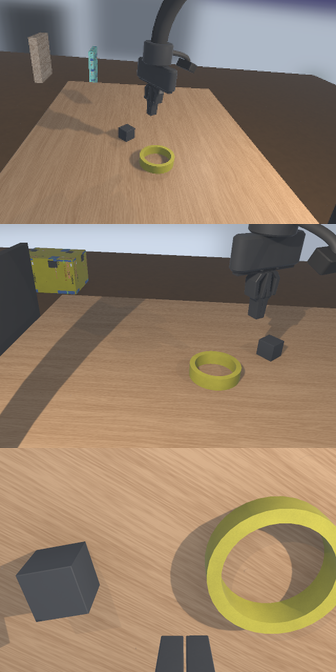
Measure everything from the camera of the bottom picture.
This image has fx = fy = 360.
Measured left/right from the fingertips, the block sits 7.8 cm left.
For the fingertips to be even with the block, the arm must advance 8.1 cm.
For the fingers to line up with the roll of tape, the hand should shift 8.3 cm right.
